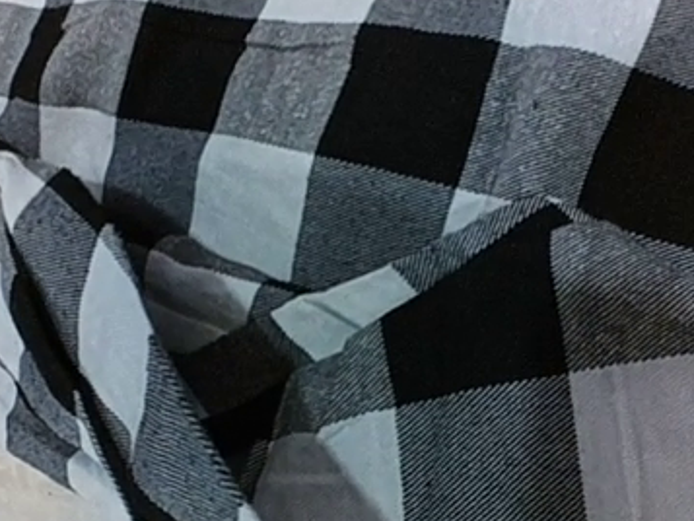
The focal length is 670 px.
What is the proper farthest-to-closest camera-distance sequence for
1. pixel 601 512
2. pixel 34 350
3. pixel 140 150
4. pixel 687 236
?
pixel 140 150, pixel 34 350, pixel 687 236, pixel 601 512

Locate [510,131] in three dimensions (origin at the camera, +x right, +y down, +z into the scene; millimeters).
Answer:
(40, -32, 159)

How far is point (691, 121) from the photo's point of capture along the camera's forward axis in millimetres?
145

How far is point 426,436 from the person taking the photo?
5.44 inches

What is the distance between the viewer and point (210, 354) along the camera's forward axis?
174 millimetres

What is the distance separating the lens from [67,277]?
16.0cm

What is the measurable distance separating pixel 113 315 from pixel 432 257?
0.244 ft

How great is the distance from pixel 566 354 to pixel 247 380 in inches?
3.05

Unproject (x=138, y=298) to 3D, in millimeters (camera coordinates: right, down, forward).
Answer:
(-46, 8, 141)

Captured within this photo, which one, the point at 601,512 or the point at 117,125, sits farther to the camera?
the point at 117,125

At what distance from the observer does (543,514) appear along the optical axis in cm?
12.5

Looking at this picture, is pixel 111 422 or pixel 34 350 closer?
pixel 111 422

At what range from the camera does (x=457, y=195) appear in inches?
6.57

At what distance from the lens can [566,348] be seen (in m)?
0.132

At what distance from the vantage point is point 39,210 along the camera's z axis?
6.65 inches

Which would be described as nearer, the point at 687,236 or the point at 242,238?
the point at 687,236

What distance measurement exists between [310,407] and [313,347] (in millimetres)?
15

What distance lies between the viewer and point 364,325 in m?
0.150

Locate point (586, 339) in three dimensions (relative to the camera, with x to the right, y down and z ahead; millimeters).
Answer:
(50, 16, 132)

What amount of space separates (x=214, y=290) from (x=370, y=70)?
0.075m

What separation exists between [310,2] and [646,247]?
4.59 inches

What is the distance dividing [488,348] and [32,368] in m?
0.138

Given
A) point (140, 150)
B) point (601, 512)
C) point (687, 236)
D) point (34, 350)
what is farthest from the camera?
point (140, 150)
